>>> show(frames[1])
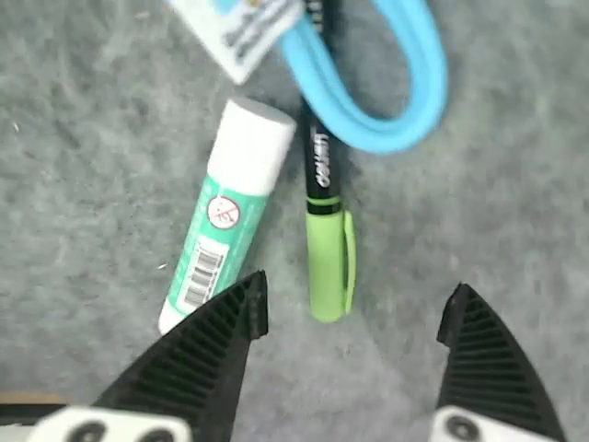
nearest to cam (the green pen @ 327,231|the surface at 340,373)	The green pen @ 327,231.
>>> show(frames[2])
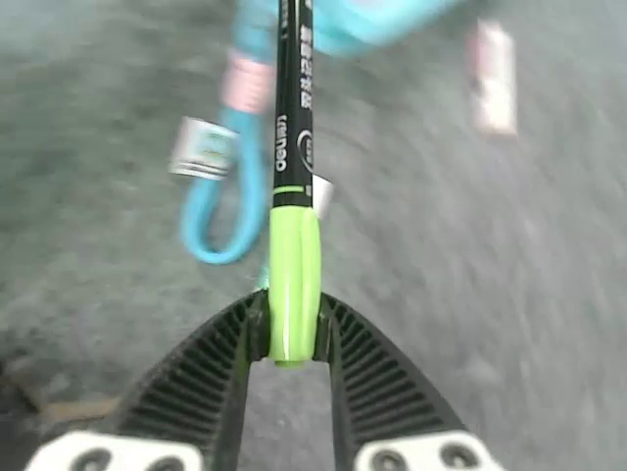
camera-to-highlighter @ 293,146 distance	13.7 cm.
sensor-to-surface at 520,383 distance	29.2 cm.
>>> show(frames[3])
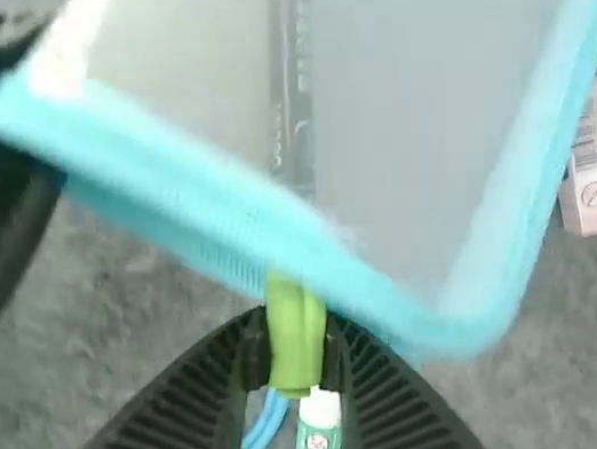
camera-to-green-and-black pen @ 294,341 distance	12.5 cm.
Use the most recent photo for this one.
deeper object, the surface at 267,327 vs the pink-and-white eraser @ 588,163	The pink-and-white eraser @ 588,163.
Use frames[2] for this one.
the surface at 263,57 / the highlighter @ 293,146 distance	14.2 cm.
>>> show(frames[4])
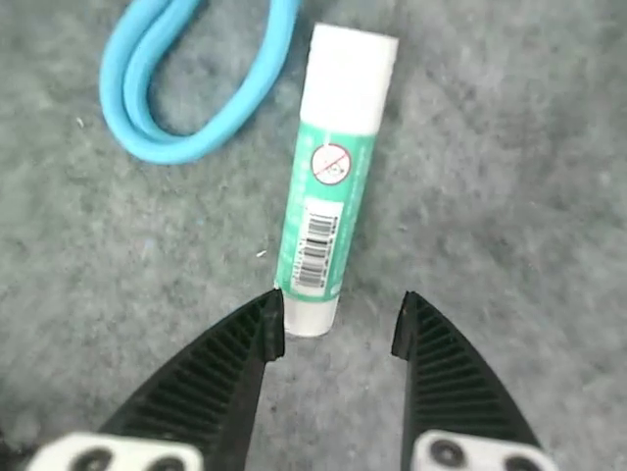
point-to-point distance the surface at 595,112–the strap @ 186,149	11.3 cm.
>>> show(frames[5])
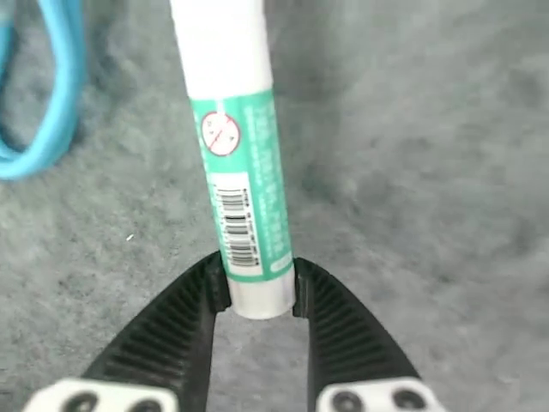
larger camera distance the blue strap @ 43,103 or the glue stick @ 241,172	The blue strap.
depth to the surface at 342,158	13.3 cm.
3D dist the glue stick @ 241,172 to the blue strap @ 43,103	7.6 cm.
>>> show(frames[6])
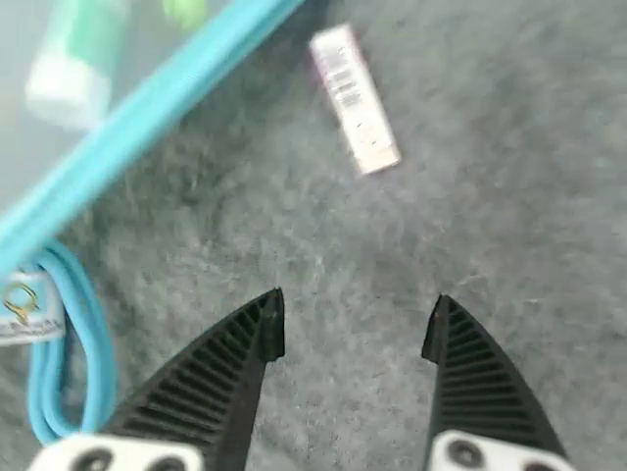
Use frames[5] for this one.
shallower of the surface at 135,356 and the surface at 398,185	The surface at 135,356.
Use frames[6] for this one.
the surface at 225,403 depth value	9.0 cm.
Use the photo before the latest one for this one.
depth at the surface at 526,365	16.7 cm.
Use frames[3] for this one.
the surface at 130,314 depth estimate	22.8 cm.
